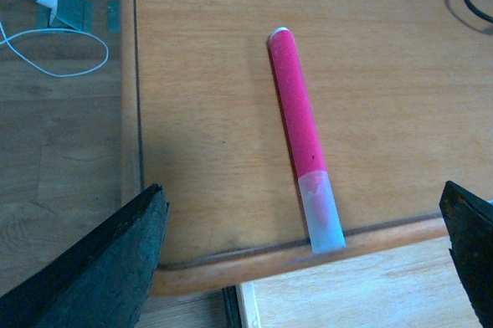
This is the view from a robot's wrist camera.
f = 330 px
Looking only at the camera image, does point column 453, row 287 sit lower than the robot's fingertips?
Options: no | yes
yes

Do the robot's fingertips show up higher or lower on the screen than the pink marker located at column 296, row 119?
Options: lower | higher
lower

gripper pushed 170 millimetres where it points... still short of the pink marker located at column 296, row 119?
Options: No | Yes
No

